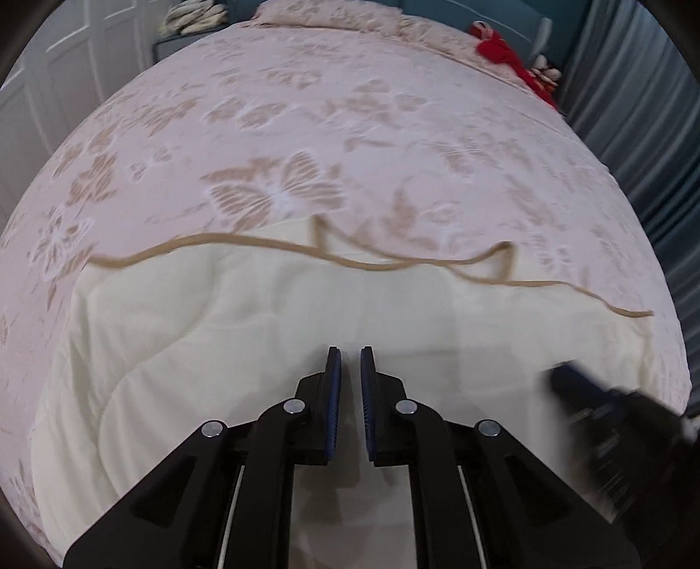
1. Is distance camera to the cream quilt located at <262, 333> smaller than 300 mm? Write 1 for yes and 0 for no.
1
2. Is distance camera to the surface at <183, 270> smaller than 300 mm? Write 1 for yes and 0 for no.
1
3. Is distance camera to the surface at <502, 211> smaller than 220 mm? Write 1 for yes and 0 for no.
0
